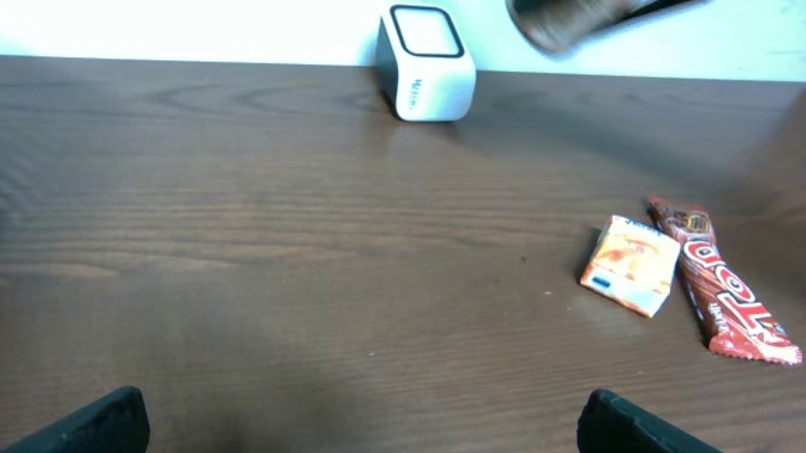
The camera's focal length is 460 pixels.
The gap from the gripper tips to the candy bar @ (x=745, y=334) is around 13 in.
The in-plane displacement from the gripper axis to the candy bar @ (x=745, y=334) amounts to 10 in to the right and 4 in down.
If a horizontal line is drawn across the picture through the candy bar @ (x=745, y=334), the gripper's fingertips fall below it.
